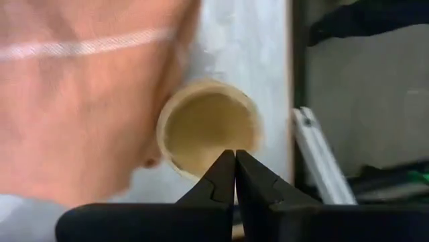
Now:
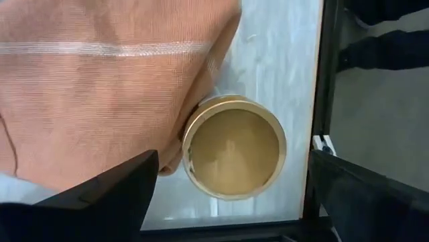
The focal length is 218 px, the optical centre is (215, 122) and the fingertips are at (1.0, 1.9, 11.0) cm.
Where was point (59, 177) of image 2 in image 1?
[40, 184]
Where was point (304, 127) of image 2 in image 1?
[283, 103]
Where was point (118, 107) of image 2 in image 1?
[88, 106]
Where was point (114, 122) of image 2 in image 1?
[85, 122]
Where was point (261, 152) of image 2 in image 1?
[238, 133]
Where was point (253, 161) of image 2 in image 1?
[232, 142]
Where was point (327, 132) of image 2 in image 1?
[307, 104]
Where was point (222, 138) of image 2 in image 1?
[198, 123]
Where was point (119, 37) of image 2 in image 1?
[77, 34]
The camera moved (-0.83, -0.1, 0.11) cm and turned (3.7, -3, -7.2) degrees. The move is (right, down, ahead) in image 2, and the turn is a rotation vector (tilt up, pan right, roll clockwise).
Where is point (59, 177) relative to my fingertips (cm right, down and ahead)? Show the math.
Same point in image 1: (40, 184)
Lens distortion: small
Corrected for the turn = (40, 184) rotated by (-3.7, 3, 7.2) degrees = (48, 175)
Parallax in x = 48 − 59 = -11 px
Pixels from centre = 48 − 215 = -167 px
Depth = (focal length × move right − pixels from centre × move ahead) / parallax = (218 × (-0.83) − (-167) × 0.11) / (-11) = (-180.94 − (-18.37)) / (-11) = -162.57 / (-11) = 14.8 cm
Right of the camera = (x − centre x) × depth / focal length = (59 − 215) × 14.8 / 218 = -10.6 cm
Down from the camera = (y − centre y) × depth / focal length = (177 − 122) × 14.8 / 218 = 3.7 cm
From the fingertips = (right, down, depth) − fingertips = (-10.6, 3.7, 14.8) − (1.0, 1.9, 11.0) = (-11.6, 1.8, 3.8) cm
Between the fingers? no
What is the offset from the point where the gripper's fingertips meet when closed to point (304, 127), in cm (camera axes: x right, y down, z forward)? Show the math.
Same point in image 1: (283, 103)
Lens distortion: small
Corrected for the turn = (283, 103) rotated by (-3.7, 3, 7.2) degrees = (297, 126)
Parallax in x = 297 − 304 = -7 px, too small to triangulate
Depth ≈ 24.7 cm
Right of the camera = (x − centre x) × depth / focal length = (304 − 215) × 24.7 / 218 = 10.1 cm
Down from the camera = (y − centre y) × depth / focal length = (127 − 122) × 24.7 / 218 = 0.6 cm
From the fingertips = (right, down, depth) − fingertips = (10.1, 0.6, 24.7) − (1.0, 1.9, 11.0) = (9.1, -1.3, 13.7) cm
Between the fingers? no
